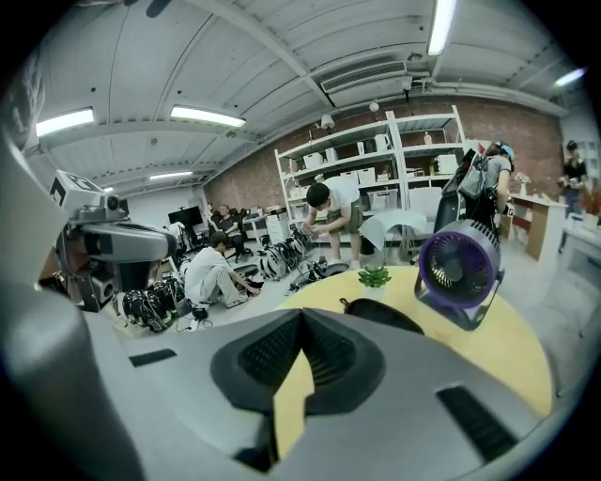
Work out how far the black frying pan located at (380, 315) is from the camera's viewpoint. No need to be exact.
It's roughly 24 cm from the lens.
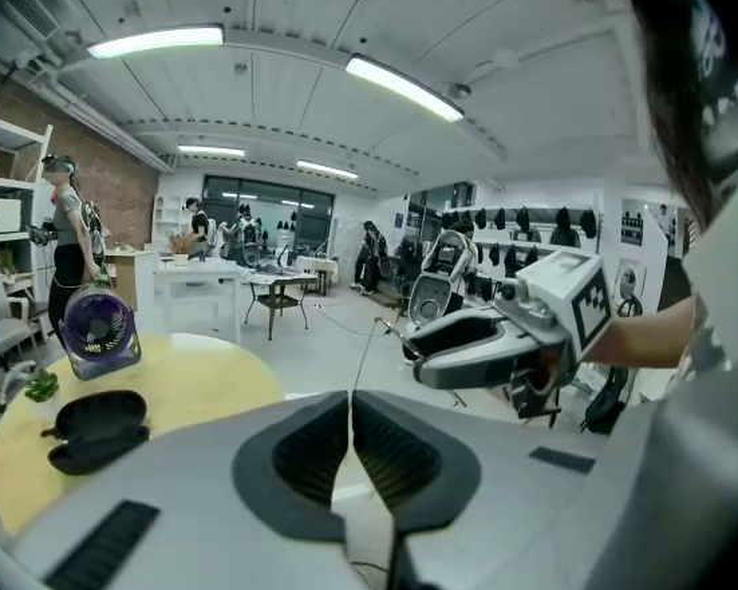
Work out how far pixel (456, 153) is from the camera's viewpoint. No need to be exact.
It's roughly 267 cm from the lens.
